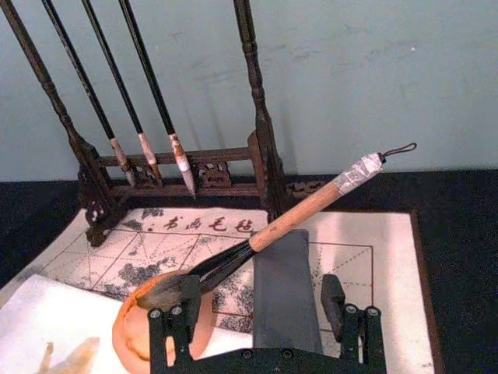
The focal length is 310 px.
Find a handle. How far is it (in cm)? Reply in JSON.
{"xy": [367, 167], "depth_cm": 20.0}
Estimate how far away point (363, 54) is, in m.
0.350
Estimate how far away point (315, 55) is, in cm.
36.5
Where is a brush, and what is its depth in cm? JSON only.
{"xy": [346, 179], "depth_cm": 20.7}
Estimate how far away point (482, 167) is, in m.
0.382
